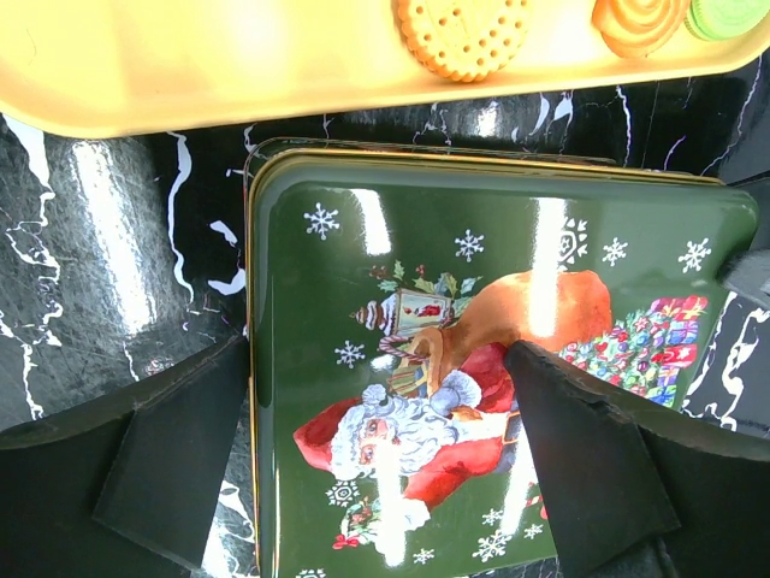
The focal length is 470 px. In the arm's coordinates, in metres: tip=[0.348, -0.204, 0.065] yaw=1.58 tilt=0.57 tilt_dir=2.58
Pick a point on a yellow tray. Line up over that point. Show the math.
Yellow tray: pixel (89, 66)
Going straight down, the gripper lands at: (380, 354)
Offset right in the picture ≈ -0.075 m
Offset up in the picture ≈ 0.083 m
Picture right, in the arm's axes = (cos(yaw), sin(yaw)) = (cos(1.58), sin(1.58)) = (-0.009, 1.000)
Picture up, in the arm's axes = (-sin(yaw), cos(yaw)) = (-1.000, -0.009)
Move = offset right * picture right + offset up * picture up = -0.075 * (-0.009, 1.000) + 0.083 * (-1.000, -0.009) = (-0.082, -0.076) m
New position = tip + move = (0.348, -0.204) + (-0.082, -0.076) = (0.266, -0.280) m
Length of the move = sqrt((-0.082)^2 + (-0.076)^2) = 0.112 m
Lined up before the move (within 0.02 m)? 0.112 >= 0.02, so no
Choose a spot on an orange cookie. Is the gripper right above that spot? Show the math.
Orange cookie: pixel (463, 39)
Going straight down, the gripper lands at: (380, 354)
Offset right in the picture ≈ 0.041 m
Offset up in the picture ≈ 0.094 m
Picture right, in the arm's axes = (cos(yaw), sin(yaw)) = (cos(1.58), sin(1.58)) = (-0.009, 1.000)
Picture up, in the arm's axes = (-sin(yaw), cos(yaw)) = (-1.000, -0.009)
Move = offset right * picture right + offset up * picture up = 0.041 * (-0.009, 1.000) + 0.094 * (-1.000, -0.009) = (-0.094, 0.040) m
New position = tip + move = (0.348, -0.204) + (-0.094, 0.040) = (0.254, -0.164) m
Length of the move = sqrt((-0.094)^2 + 0.040^2) = 0.102 m
Lined up (within 0.02 m)? 0.102 >= 0.02, so no
